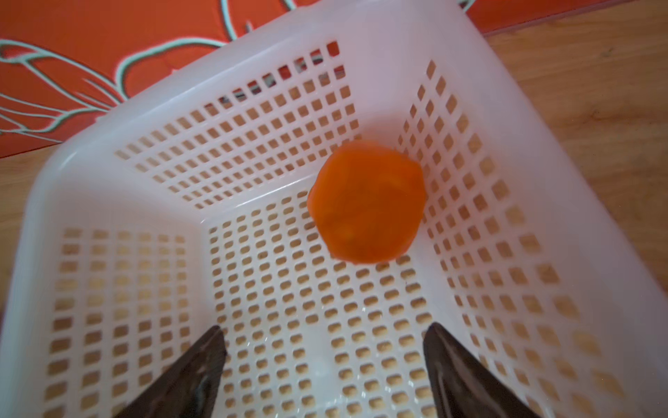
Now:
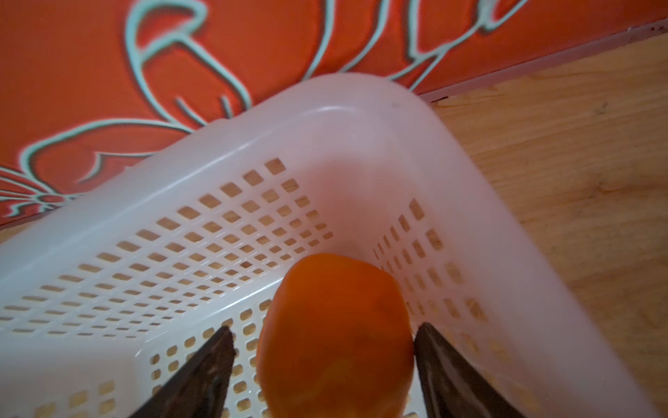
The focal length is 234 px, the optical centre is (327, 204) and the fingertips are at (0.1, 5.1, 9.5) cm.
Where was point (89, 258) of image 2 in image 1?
[185, 114]
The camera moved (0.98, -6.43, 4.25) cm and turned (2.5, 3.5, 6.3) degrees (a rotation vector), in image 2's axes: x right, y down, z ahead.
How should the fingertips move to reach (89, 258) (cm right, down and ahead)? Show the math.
Same point in image 1: (185, 114)
Lens distortion: small, but non-square pixels can throw off triangulation
Estimated depth ≈ 10.8 cm
Right of the camera = (x − centre x) × depth / focal length = (89 − 327) × 10.8 / 234 = -11.0 cm
Down from the camera = (y − centre y) × depth / focal length = (258 − 204) × 10.8 / 234 = 2.5 cm
From the fingertips = (right, down, depth) − fingertips = (-11.0, 2.5, 10.8) − (0.1, 5.1, 9.5) = (-11.1, -2.6, 1.3) cm
Between the fingers? no
